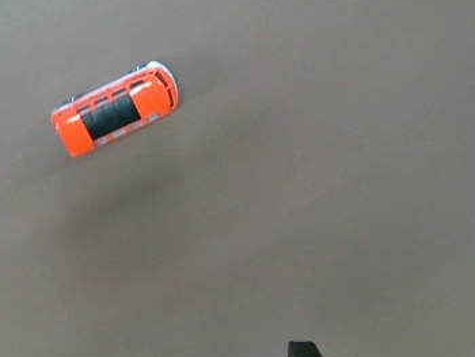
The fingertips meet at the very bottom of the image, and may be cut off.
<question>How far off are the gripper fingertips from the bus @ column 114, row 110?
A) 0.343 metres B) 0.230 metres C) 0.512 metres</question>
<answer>A</answer>
